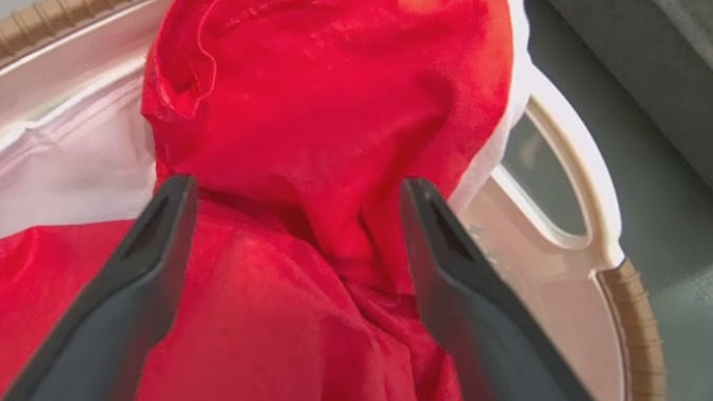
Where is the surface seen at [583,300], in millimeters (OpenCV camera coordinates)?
(80, 35, 195)

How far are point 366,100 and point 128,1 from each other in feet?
0.268

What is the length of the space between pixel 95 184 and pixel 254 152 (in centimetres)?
7.8

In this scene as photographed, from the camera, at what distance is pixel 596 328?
0.634 ft

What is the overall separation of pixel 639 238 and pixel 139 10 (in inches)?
15.04

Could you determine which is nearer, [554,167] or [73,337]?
[73,337]

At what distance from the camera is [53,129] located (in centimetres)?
16.6

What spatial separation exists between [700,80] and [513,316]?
0.912 feet

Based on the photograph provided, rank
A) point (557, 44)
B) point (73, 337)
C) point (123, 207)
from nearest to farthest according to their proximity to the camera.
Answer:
point (73, 337), point (123, 207), point (557, 44)

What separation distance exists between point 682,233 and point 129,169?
1.317 feet

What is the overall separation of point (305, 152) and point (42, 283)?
4.03 inches

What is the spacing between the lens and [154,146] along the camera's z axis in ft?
0.671

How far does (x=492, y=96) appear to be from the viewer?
0.155 m

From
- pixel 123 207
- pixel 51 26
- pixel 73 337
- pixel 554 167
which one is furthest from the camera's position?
pixel 123 207

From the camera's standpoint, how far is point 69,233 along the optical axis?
0.178 meters

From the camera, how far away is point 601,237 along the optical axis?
178 millimetres

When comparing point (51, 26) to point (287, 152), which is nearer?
point (51, 26)

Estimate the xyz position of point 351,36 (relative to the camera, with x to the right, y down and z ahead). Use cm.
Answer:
(-0.1, -5.3, 16.0)

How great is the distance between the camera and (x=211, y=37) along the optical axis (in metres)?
0.157

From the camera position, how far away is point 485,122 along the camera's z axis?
0.515 feet

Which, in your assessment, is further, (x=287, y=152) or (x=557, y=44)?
(x=557, y=44)

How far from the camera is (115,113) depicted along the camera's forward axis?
18.2cm

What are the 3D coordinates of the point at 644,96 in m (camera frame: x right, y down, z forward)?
(0.176, -0.065, 0.329)
